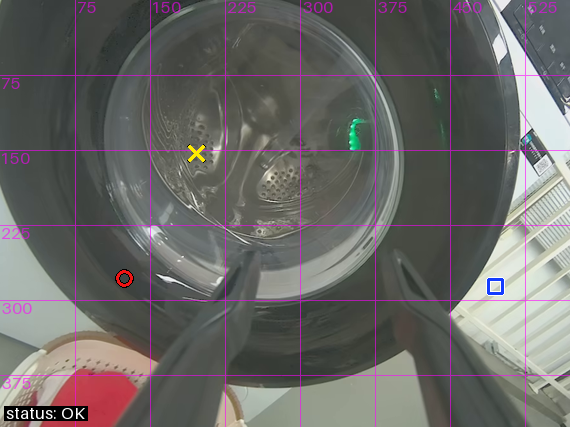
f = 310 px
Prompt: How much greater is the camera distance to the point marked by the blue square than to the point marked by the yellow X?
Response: About 1258 mm further away.

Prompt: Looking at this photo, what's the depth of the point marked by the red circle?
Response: It's 389 mm away.

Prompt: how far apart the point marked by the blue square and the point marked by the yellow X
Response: 1919 mm or so.

